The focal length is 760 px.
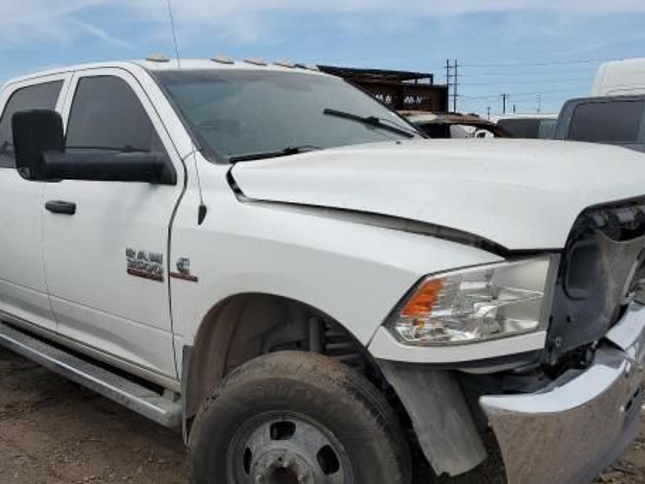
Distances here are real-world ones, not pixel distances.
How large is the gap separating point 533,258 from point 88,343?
7.27ft

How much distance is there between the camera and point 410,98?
14159 mm

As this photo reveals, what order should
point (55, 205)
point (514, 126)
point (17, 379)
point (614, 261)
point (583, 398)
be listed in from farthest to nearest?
point (514, 126) > point (17, 379) > point (55, 205) > point (614, 261) > point (583, 398)

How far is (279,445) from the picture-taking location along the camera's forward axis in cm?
257

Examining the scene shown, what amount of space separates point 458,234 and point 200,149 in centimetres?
119

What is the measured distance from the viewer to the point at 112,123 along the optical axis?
3540 mm

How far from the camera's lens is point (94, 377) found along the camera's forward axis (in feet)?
11.2

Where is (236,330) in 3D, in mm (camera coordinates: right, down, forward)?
(-341, 352, 2994)

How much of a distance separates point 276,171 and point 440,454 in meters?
1.14

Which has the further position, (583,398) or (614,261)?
(614,261)

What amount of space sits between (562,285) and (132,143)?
1963 millimetres

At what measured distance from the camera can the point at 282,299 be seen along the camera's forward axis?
2.72 m

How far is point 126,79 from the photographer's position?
345cm

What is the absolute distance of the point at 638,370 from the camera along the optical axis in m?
2.78

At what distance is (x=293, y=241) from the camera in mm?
2515

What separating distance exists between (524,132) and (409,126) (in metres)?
10.7

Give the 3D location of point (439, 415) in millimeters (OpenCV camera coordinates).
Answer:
(362, 539, 2360)

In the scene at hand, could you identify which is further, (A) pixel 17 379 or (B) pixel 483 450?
(A) pixel 17 379

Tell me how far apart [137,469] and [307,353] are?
138 centimetres

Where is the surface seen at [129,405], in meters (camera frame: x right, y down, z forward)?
(-0.82, 0.70, 3.18)

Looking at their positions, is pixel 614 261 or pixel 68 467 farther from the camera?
pixel 68 467

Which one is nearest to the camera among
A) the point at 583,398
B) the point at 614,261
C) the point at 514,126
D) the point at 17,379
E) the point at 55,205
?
the point at 583,398

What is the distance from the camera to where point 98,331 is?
3.47 metres
